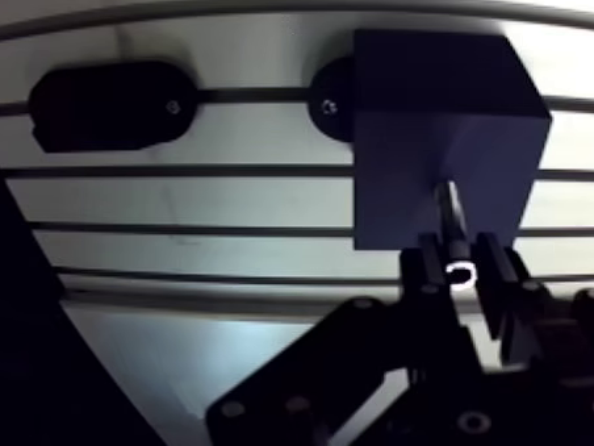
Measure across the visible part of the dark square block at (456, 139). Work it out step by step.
Physical span: about 7.5 cm
Edges: (351, 139), (547, 139)
Apparent span = 547 - 351 = 196 px
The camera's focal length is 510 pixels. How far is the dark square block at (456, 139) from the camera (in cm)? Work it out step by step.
Depth = focal length * physical span / apparent span = 510 * 7.5 / 196 = 19.5 cm
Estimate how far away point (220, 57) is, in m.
0.235
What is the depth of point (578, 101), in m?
0.261
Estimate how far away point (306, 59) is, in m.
0.239
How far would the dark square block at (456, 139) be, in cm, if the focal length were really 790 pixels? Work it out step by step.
Depth = focal length * physical span / apparent span = 790 * 7.5 / 196 = 30.2 cm
